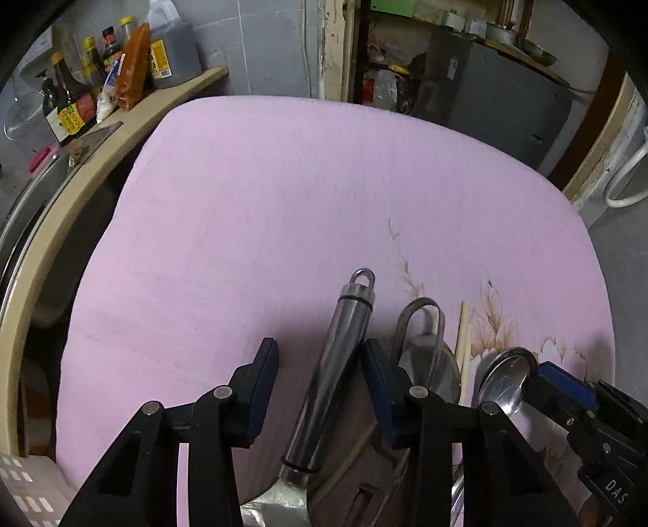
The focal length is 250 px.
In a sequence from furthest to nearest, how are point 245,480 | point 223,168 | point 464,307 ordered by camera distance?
point 223,168
point 464,307
point 245,480

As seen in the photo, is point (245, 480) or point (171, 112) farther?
point (171, 112)

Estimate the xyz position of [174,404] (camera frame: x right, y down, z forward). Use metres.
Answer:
(-0.079, 0.066, 0.106)

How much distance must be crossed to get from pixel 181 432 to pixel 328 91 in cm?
57.2

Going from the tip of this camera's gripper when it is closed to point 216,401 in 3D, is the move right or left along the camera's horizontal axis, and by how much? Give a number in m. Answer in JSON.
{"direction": "left", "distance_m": 0.034}

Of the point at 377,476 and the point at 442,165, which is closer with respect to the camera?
the point at 377,476

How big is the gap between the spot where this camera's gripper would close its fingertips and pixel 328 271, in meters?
0.043

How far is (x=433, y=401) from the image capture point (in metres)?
0.071

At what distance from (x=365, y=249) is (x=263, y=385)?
0.319 feet

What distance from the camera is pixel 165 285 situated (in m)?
0.133

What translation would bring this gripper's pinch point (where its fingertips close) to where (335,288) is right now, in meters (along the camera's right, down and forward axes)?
(0.009, -0.031, 0.008)

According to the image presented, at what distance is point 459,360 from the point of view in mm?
121

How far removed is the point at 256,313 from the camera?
0.428 ft

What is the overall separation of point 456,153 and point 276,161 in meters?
0.160

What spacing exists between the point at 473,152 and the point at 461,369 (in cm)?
19.7

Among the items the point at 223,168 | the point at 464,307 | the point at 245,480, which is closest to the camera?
the point at 245,480

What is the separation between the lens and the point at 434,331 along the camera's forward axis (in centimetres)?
12.8

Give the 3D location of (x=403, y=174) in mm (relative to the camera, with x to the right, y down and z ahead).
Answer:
(63, -82, 169)

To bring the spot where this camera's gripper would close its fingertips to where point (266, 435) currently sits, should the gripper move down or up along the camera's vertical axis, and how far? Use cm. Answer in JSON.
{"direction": "down", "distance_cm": 4.0}

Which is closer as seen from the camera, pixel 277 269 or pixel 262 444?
pixel 262 444

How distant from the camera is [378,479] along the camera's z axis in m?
0.092

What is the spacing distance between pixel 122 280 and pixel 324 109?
20.9 cm

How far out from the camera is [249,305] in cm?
13.2

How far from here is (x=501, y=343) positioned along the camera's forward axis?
0.125 meters

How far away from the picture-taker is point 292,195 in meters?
0.158

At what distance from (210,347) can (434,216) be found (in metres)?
0.166

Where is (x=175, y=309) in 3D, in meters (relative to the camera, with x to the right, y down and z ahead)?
(-0.085, 0.016, 0.128)
